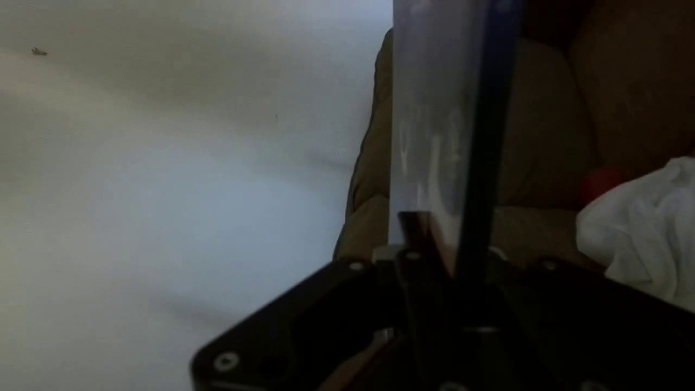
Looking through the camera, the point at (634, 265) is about 446mm away.
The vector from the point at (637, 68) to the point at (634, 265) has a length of 372mm.
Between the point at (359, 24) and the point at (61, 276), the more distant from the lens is the point at (359, 24).
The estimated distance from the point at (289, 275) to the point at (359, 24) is 660mm.
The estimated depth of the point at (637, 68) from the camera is 640mm.
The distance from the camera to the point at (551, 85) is 802mm.
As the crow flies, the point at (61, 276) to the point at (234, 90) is 477mm.
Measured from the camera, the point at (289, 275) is 714mm away.
